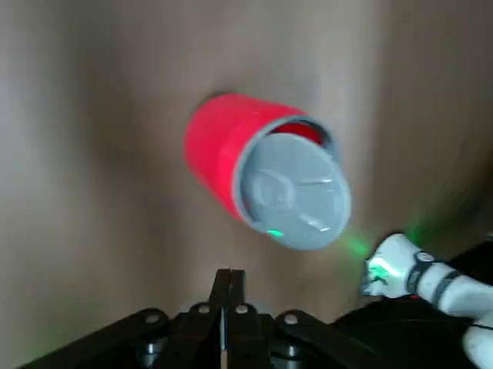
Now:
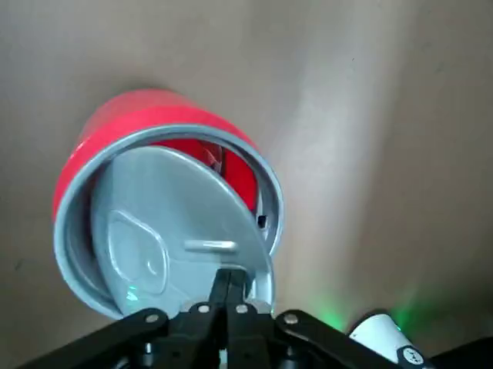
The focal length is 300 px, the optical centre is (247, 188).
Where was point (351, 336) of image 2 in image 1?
[376, 253]
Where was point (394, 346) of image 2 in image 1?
[410, 253]
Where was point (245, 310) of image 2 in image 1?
on the gripper
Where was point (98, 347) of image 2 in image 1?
on the gripper
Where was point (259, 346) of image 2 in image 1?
on the gripper
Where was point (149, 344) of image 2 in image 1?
on the gripper
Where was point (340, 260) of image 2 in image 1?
[360, 195]
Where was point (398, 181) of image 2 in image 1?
[395, 126]
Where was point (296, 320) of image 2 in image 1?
on the gripper
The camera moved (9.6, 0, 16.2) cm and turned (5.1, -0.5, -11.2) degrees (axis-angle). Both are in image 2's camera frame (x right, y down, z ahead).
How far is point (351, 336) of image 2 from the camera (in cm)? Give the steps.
In image 1: (376, 253)
Lens distortion: small
Corrected for the turn = (376, 253) rotated by (-5.1, 0.5, 11.2) degrees = (364, 307)
Shift in y = 307 - 336 = -29 px
Pixels from centre = 307 - 188 = 119 px
Depth = (focal length · move down - pixels from centre · move ahead) / shift = (300 · 0 - 119 · 16.2) / (-29) = (0 - 1927.8) / (-29) = -1927.8 / (-29) = 66.5 cm
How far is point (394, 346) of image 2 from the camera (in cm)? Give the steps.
In image 1: (410, 253)
Lens distortion: small
Corrected for the turn = (410, 253) rotated by (-5.1, 0.5, 11.2) degrees = (399, 314)
Shift in y = 314 - 346 = -32 px
Pixels from centre = 314 - 188 = 126 px
Depth = (focal length · move down - pixels from centre · move ahead) / shift = (300 · 0 - 126 · 16.2) / (-32) = (0 - 2041.2) / (-32) = -2041.2 / (-32) = 63.8 cm
